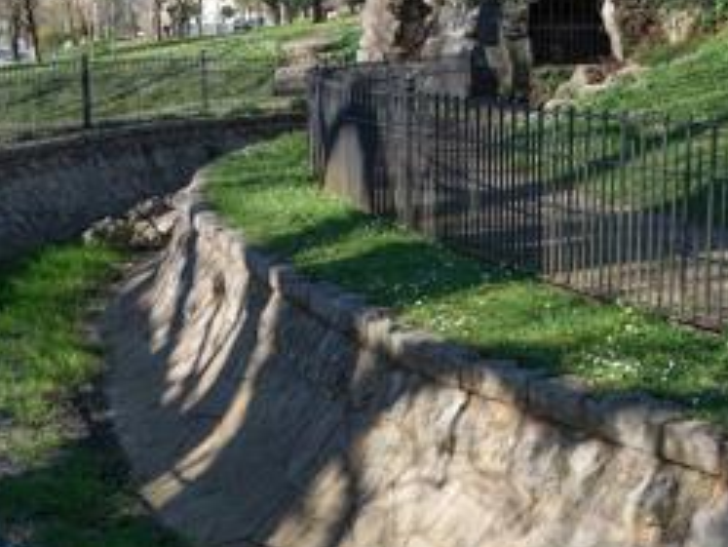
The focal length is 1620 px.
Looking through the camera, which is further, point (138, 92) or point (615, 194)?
point (138, 92)

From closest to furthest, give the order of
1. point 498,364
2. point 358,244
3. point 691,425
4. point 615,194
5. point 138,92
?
point 691,425
point 498,364
point 615,194
point 358,244
point 138,92

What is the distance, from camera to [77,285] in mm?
17666

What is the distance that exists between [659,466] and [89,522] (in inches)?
177

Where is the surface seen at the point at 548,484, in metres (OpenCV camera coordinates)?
(0.89, 1.02, 7.90)

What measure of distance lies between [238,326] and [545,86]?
13822 mm

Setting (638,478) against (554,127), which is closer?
(638,478)

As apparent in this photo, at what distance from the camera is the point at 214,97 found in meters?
29.6

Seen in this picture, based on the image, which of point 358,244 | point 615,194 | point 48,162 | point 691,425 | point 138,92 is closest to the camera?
point 691,425

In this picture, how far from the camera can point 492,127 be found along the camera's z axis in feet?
39.1

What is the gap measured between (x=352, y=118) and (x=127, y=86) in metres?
12.3

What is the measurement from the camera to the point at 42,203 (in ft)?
70.2

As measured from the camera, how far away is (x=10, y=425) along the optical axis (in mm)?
12479

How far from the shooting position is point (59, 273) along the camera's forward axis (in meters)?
17.9

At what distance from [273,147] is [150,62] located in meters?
7.49

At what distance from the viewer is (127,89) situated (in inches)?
1061

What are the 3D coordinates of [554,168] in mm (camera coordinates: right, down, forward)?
(1309, -725, 11258)

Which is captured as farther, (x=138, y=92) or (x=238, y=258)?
(x=138, y=92)

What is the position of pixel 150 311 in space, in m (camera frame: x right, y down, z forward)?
(-2.05, 0.36, 15.50)

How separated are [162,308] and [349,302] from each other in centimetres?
496

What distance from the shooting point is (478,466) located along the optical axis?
27.9 feet

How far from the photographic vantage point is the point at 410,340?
935 cm

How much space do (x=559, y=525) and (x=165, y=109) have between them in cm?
2072
